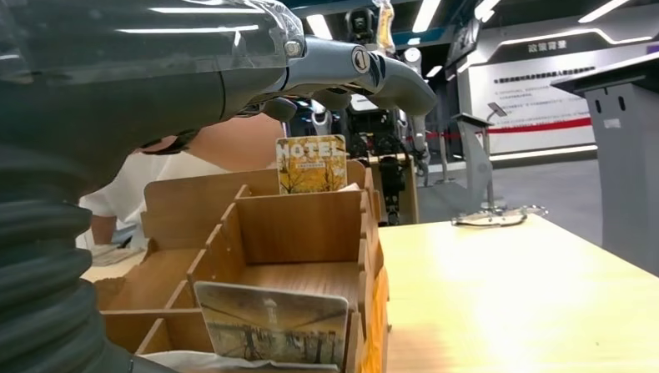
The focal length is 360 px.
> camera to point (291, 169) distance pls
Report lengths in centimetres. Format: JSON
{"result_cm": 28.0}
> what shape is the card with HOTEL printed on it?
Rectangular, with rounded corners
> Tell me how far into the scene the room key at (311, 164) sits, measured from the camera. Report lengths in centimetres. Format: JSON
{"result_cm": 27.7}
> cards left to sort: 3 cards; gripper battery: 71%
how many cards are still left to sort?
There are 3 cards left to sort.
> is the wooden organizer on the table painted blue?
No, it's brown
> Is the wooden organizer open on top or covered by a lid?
It's open on top, with its compartments exposed.
> From where this photo was taken, how far away is point (296, 210) in centimetres? Format: JSON
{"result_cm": 25.8}
